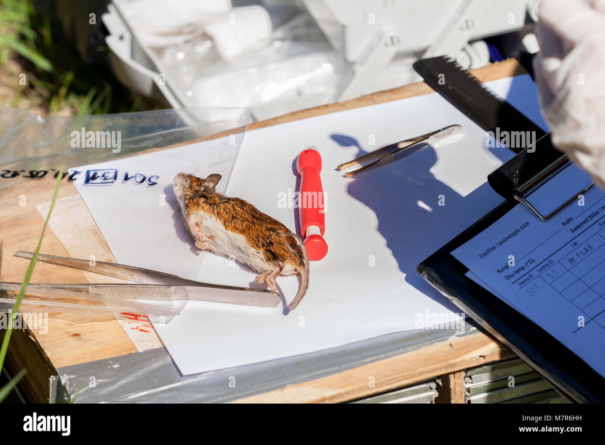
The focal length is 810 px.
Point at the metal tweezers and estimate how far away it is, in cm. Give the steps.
Location: (155, 284)
Opposite edges: (15, 253), (278, 301)
Apparent size = √((278 − 15)² + (301 − 253)²) = 267 px
Real size ≈ 15.4 cm
Depth = focal length × real size / apparent size = 810 × 15.4 / 267 = 46.7 cm
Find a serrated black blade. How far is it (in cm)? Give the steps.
Location: (473, 98)
Opposite edges: (418, 60), (539, 138)
Apparent size = √((539 − 418)² + (138 − 60)²) = 144 px
Real size ≈ 10.6 cm
Depth = focal length × real size / apparent size = 810 × 10.6 / 144 = 59.6 cm
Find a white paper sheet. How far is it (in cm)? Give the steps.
Location: (352, 230)
Opposite edges: (183, 372), (528, 78)
Apparent size = √((528 − 183)² + (372 − 78)²) = 453 px
Real size ≈ 28.5 cm
Depth = focal length × real size / apparent size = 810 × 28.5 / 453 = 51.0 cm
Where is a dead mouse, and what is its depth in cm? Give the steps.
Location: (240, 232)
Opposite edges: (175, 184), (308, 281)
Apparent size = √((308 − 175)² + (281 − 184)²) = 165 px
Real size ≈ 9.9 cm
Depth = focal length × real size / apparent size = 810 × 9.9 / 165 = 48.6 cm
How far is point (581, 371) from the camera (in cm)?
42.1
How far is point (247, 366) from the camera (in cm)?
43.8
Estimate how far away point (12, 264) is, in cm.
49.5
